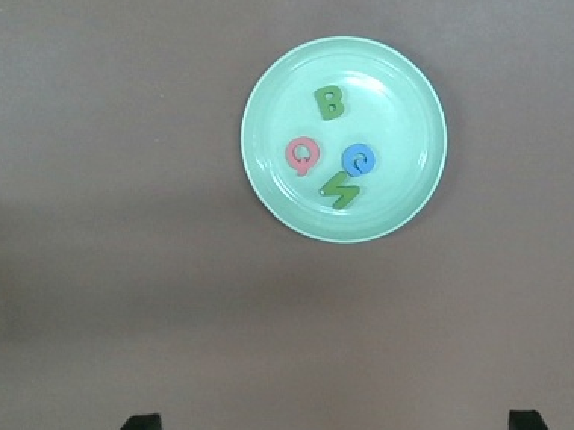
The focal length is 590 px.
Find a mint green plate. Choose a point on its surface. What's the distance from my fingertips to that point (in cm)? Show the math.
Where the fingertips would meet: at (335, 423), depth ~ 16.4 cm
Mint green plate: at (343, 135), depth ~ 58.5 cm
Forward = object depth - fingertip depth = 58.5 - 16.4 = 42.1 cm
Right of the fingertips ~ -2.1 cm
Down from the fingertips ~ -13.4 cm
Distance = sqrt(forward**2 + right**2 + down**2) = sqrt(42.1**2 + (-2.1)**2 + (-13.4)**2) = 44.2 cm
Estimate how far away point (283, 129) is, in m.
0.584
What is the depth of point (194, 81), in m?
0.581
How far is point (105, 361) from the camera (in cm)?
64.0
